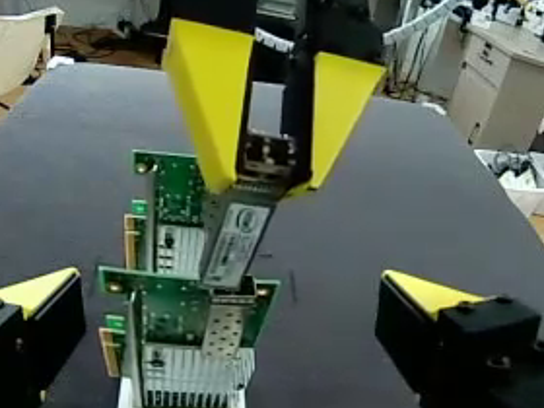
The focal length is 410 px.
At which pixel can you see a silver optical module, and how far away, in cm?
(236, 232), 12.3 cm

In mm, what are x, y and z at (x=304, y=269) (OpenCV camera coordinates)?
(29, 58, 362)

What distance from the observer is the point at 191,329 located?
0.163 meters

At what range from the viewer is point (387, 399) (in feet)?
0.899

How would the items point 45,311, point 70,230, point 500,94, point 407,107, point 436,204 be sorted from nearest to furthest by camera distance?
point 45,311 < point 70,230 < point 436,204 < point 407,107 < point 500,94

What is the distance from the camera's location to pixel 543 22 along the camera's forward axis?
2.306 meters

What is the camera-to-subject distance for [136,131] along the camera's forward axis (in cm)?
47.3

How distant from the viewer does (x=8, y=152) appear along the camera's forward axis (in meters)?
0.387

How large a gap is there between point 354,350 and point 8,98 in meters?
2.069

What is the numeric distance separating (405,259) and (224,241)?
0.309 metres

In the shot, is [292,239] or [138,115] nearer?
[292,239]

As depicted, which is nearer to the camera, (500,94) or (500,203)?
(500,203)

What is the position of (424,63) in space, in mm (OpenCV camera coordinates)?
(992, -852, 2366)

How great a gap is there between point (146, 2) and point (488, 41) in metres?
2.312

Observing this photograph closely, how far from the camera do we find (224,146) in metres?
0.106

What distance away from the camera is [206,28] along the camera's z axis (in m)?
0.110

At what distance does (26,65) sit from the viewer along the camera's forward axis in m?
1.187

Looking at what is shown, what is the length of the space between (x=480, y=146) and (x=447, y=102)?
1.560 feet
